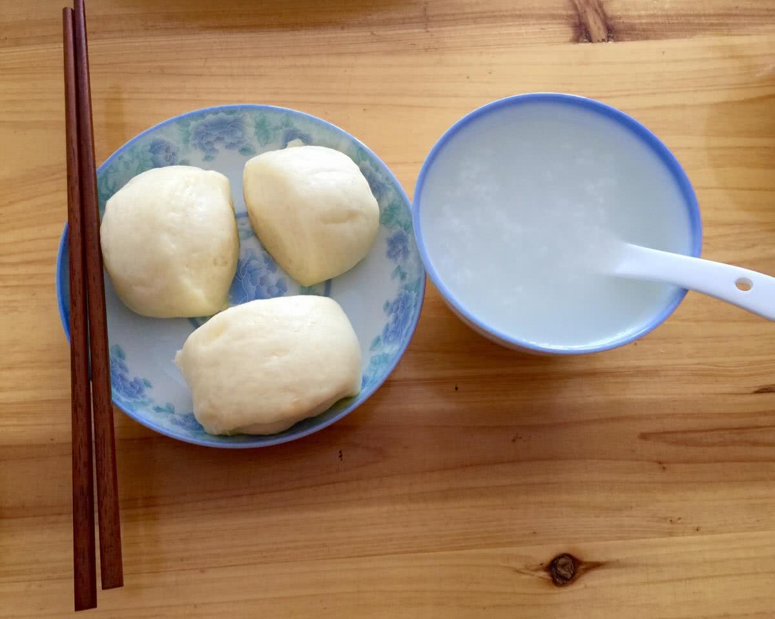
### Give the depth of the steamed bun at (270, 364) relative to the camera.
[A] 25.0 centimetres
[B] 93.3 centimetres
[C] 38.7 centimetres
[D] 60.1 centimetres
C

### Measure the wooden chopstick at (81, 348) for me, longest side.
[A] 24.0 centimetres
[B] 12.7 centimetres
A

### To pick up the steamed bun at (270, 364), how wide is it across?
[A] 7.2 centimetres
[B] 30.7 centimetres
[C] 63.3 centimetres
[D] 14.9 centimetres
A

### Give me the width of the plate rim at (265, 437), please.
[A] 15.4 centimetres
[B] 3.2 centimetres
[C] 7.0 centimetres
A

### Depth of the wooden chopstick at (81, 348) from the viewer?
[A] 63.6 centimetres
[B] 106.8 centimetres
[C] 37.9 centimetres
C

